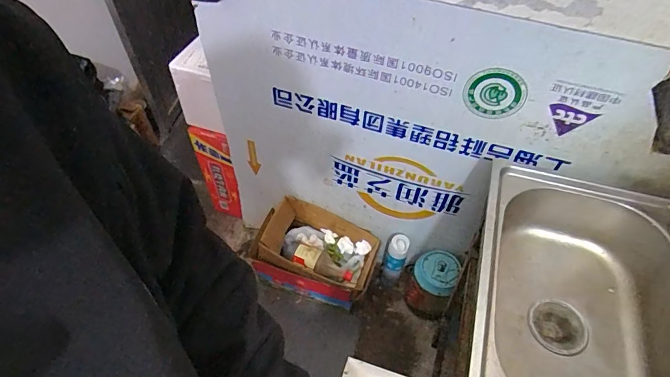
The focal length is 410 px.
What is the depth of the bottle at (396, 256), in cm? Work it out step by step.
Opposite edges: (401, 233), (389, 279)
True size ≈ 15.6 cm
Size in pixels = √((401 - 389)² + (279 - 233)²) = 48 px
Depth = focal length · true size / size in pixels = 410 · 15.6 / 48 = 133.2 cm
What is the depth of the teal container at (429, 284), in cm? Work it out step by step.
Opposite edges: (444, 251), (420, 317)
True size ≈ 22.8 cm
Size in pixels = √((444 - 420)² + (317 - 251)²) = 70 px
Depth = focal length · true size / size in pixels = 410 · 22.8 / 70 = 133.5 cm
